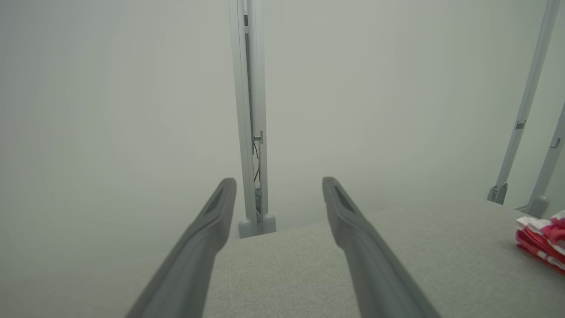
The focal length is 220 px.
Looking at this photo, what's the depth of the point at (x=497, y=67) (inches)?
27.7 in.
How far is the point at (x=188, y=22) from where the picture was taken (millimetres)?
456 mm.
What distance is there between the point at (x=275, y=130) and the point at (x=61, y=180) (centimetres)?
50.7 cm.
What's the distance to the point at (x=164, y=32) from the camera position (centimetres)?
44.9 cm.
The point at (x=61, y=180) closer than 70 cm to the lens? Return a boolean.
True
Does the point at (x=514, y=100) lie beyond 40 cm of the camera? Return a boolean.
True
